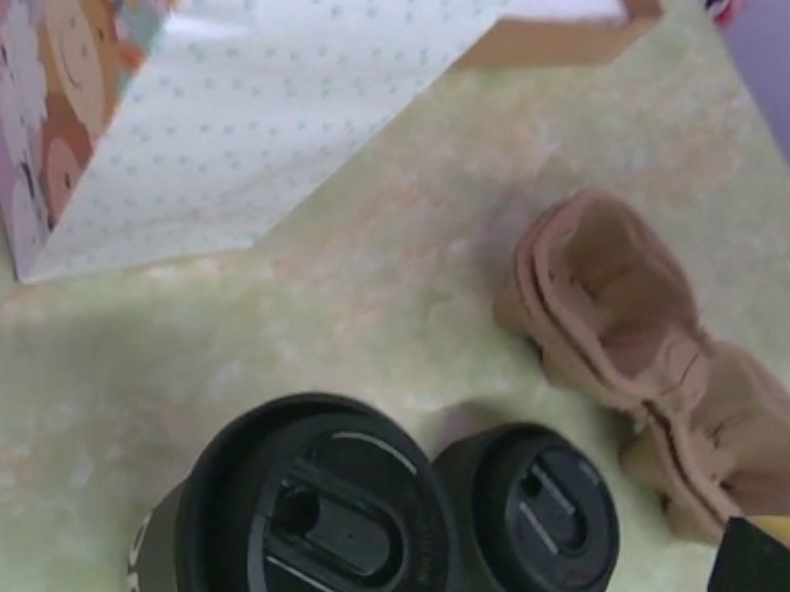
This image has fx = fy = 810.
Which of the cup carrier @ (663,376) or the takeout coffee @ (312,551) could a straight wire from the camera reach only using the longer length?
the cup carrier

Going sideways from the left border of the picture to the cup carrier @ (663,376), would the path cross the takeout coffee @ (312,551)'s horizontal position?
yes

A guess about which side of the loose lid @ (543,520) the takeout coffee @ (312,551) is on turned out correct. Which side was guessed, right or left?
left

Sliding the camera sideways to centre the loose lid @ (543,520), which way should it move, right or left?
right

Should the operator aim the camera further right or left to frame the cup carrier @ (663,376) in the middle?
right

